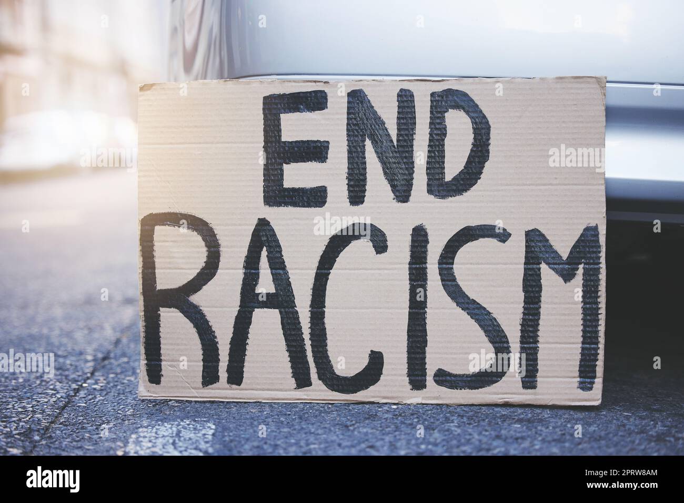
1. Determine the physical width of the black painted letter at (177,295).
0.10 m.
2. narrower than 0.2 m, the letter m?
Yes.
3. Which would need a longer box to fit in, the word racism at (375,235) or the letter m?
The word racism.
